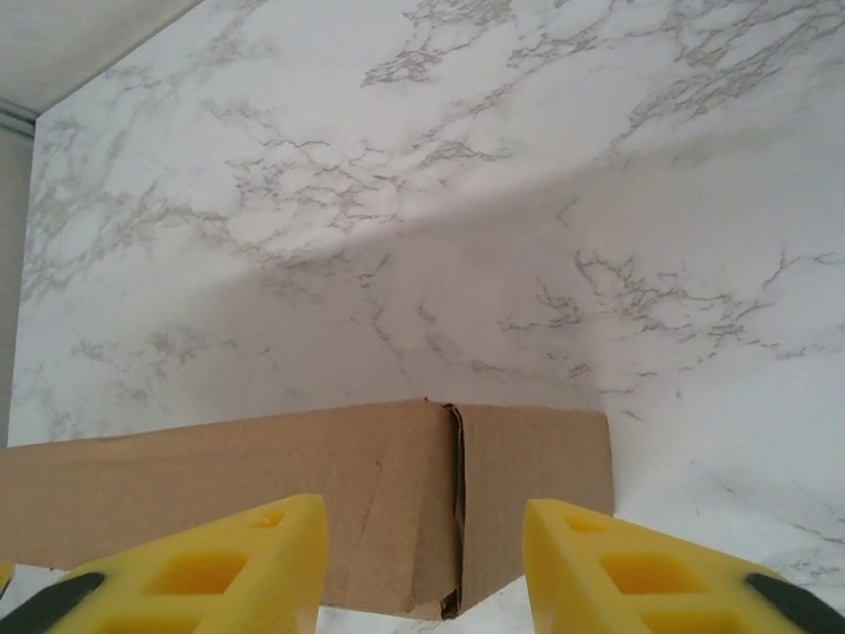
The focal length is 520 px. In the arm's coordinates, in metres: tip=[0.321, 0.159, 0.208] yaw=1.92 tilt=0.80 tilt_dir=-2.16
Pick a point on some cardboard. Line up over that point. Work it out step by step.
Cardboard: at (427, 482)
Where the gripper would land: (632, 458)
Gap right in the picture ≈ -0.017 m
Gap up in the picture ≈ 0.003 m
Picture right, in the arm's axes = (cos(yaw), sin(yaw)) = (cos(1.92), sin(1.92)) = (-0.342, 0.940)
Picture up, in the arm's axes = (-sin(yaw), cos(yaw)) = (-0.940, -0.342)
Move = gap right × picture right + gap up × picture up = -0.017 × (-0.342, 0.940) + 0.003 × (-0.940, -0.342) = (0.003, -0.017) m
Target = tip + move = (0.321, 0.159) + (0.003, -0.017) = (0.324, 0.142) m
Distance to move = √(0.003² + (-0.017)²) = 0.017 m
Lined up before the move (within 0.02 m)? 0.017 < 0.02, so yes
